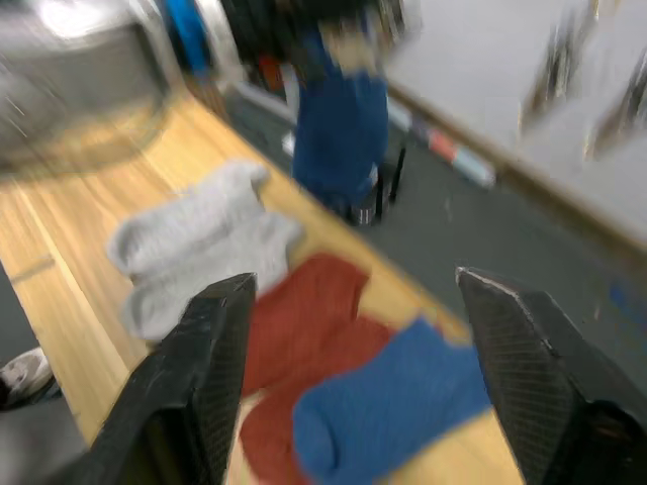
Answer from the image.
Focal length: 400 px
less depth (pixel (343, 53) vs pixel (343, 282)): Pixel (343, 53).
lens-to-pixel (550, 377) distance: 0.06 m.
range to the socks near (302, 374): 0.32 m.
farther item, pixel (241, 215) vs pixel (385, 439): Pixel (241, 215).
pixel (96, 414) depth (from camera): 0.32 m.
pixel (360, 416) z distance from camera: 0.29 m.
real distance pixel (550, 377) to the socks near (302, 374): 0.28 m.
